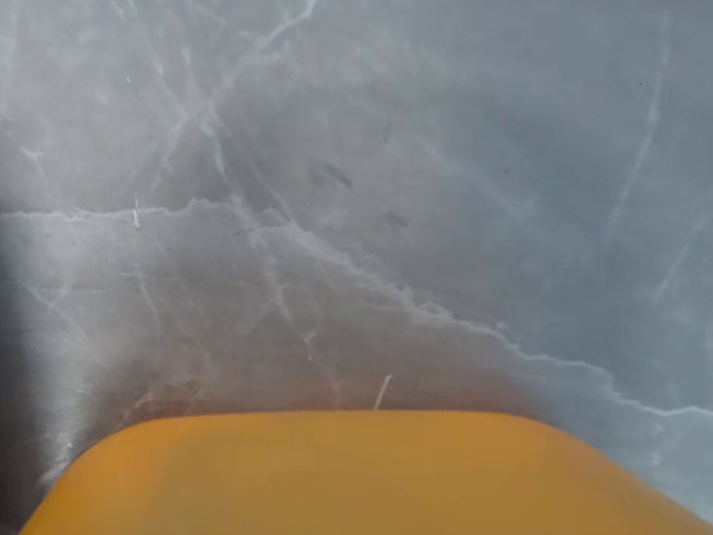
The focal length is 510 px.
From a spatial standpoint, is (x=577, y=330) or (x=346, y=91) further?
(x=577, y=330)

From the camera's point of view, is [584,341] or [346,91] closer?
[346,91]

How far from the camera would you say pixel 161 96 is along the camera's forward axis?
10.6 cm

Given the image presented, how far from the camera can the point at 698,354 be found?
14.4cm

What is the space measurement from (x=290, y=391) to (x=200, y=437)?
27 millimetres

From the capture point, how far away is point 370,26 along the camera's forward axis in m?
0.114

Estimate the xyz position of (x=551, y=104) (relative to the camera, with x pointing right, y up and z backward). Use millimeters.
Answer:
(38, 32, -125)

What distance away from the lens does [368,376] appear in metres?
0.129

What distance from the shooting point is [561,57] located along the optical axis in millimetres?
124

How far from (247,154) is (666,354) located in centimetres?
10.4

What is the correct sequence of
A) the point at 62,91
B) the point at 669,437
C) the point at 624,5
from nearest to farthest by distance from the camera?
1. the point at 62,91
2. the point at 624,5
3. the point at 669,437

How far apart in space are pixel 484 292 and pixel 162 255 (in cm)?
7.4

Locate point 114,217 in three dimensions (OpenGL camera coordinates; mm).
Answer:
(-54, 11, -108)

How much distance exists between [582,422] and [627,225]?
0.044 meters

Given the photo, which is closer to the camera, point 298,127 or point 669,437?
point 298,127

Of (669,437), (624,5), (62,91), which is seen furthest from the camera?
(669,437)

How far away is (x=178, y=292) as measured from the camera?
0.376ft

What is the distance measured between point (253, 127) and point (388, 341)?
0.184ft

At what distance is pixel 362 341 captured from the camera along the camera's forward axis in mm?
127

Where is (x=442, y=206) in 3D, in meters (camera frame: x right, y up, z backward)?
(0.017, 0.013, -0.125)

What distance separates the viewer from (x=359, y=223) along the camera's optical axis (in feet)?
0.398

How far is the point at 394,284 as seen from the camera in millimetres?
126

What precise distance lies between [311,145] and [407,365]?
0.174 ft
